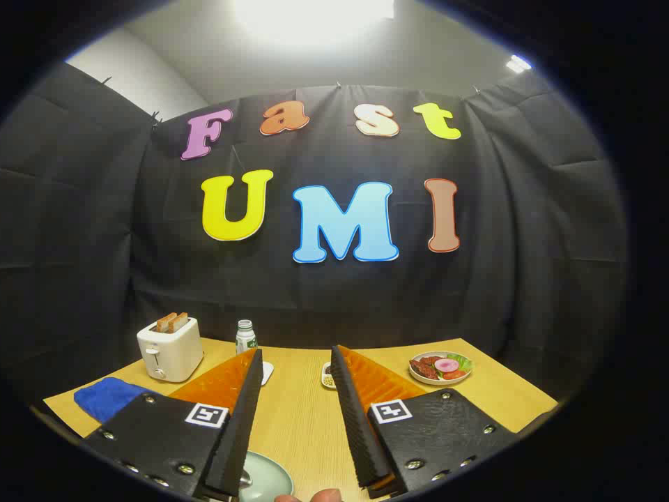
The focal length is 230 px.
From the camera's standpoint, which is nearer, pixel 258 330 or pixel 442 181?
pixel 258 330

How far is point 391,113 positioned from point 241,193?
3.004 ft

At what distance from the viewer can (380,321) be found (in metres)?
0.895

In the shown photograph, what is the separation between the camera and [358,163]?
951 millimetres

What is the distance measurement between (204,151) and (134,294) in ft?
3.160

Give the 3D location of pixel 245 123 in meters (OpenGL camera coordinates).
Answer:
(-0.426, 0.773, -0.953)

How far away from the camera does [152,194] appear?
2.960ft

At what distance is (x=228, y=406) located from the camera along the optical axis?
0.216ft

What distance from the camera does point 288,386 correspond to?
560 mm

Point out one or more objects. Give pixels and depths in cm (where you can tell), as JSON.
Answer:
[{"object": "white toaster", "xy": [170, 348], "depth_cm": 43.6}, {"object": "wooden table", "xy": [297, 418], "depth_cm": 39.8}, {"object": "blue cloth", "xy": [109, 397]}, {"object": "small bottle", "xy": [245, 337], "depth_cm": 57.5}]

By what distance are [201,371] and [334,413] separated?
0.458 meters

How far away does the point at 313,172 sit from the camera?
0.940 m

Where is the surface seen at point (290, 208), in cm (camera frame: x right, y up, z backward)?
(-17.9, 20.2, -91.9)

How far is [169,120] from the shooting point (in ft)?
3.104

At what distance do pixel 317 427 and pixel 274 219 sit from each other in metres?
0.848

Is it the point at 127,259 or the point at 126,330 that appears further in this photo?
the point at 127,259

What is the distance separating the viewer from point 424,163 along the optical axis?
0.964 metres
